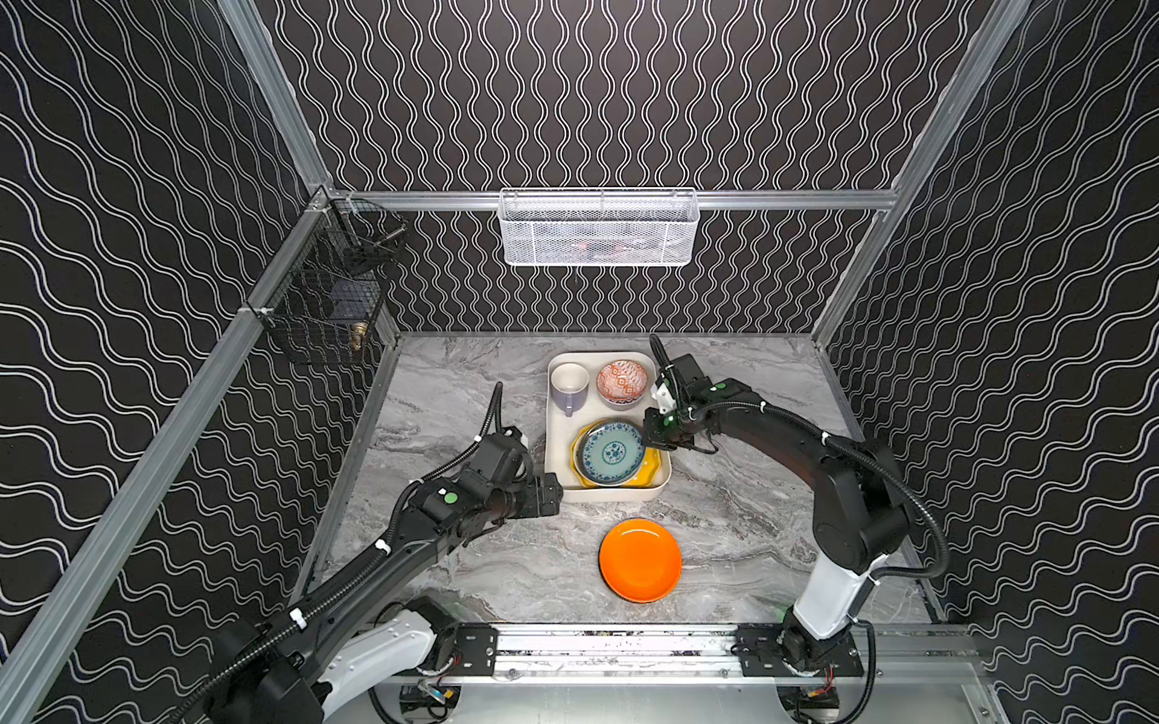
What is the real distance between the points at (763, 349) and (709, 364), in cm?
16.3
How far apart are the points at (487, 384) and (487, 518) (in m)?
0.579
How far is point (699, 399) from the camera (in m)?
0.678
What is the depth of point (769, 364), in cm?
117.1
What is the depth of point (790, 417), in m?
0.574
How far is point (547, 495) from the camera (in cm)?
71.8
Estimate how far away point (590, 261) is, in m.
0.932
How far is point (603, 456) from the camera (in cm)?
94.5
